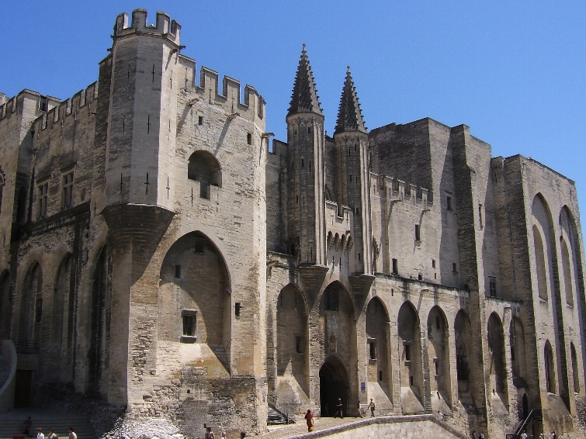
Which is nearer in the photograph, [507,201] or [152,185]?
[152,185]

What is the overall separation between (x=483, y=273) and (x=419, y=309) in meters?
8.00

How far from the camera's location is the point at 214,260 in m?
27.6

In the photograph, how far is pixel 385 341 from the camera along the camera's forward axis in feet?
123

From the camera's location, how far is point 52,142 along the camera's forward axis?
30947 millimetres

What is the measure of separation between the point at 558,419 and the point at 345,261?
21023 mm

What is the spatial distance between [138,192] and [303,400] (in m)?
12.7

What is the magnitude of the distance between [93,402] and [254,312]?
6.73m

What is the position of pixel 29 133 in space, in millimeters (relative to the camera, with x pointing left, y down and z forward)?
(11604, -3774, 32417)

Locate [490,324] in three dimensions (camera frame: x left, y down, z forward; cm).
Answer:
(-1221, 648, 4514)

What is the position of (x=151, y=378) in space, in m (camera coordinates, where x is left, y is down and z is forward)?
(4.63, 5.20, 24.17)

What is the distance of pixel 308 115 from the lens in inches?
1332

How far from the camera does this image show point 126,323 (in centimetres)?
2393

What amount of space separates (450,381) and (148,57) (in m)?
24.7

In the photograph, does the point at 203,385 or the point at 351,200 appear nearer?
the point at 203,385

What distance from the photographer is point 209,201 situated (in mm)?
27448

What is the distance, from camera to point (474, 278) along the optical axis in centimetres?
4379

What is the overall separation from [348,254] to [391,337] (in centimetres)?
516

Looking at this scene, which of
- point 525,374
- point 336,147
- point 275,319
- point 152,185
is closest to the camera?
point 152,185

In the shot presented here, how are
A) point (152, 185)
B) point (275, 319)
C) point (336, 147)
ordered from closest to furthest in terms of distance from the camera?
1. point (152, 185)
2. point (275, 319)
3. point (336, 147)

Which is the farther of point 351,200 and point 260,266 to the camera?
point 351,200

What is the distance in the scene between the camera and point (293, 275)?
107 ft

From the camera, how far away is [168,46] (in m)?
26.9
